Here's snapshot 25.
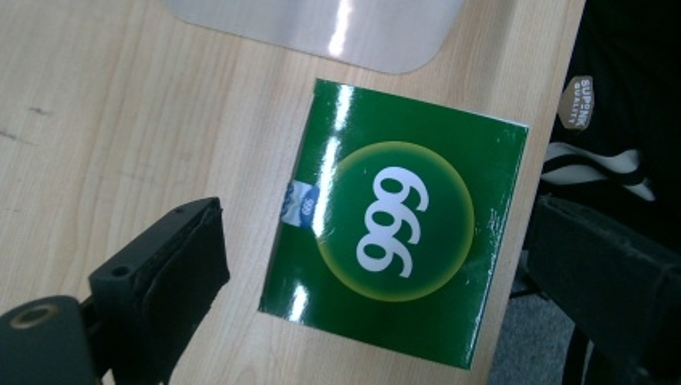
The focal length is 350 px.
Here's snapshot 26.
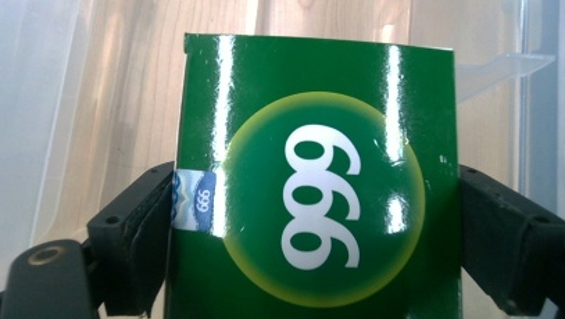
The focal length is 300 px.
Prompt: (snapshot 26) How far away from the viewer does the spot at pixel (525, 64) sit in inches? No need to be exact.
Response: I'd estimate 7 inches.

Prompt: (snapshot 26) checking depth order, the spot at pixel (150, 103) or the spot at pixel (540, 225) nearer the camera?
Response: Going with the spot at pixel (540, 225).

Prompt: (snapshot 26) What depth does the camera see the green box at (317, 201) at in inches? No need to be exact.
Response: Roughly 3 inches from the viewpoint.

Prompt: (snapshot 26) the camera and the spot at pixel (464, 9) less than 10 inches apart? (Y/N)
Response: Y

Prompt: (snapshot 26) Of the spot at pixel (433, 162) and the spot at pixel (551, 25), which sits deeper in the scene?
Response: The spot at pixel (551, 25) is more distant.

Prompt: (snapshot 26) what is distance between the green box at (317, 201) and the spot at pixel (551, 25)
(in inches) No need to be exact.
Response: They're about 8 inches apart.

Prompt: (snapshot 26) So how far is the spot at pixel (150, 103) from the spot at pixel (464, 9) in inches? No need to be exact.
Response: 8 inches or so.

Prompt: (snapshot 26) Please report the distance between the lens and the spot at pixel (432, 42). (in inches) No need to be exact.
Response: Roughly 7 inches from the viewpoint.

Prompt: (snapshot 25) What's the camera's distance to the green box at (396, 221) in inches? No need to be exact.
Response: Depth: 5 inches.

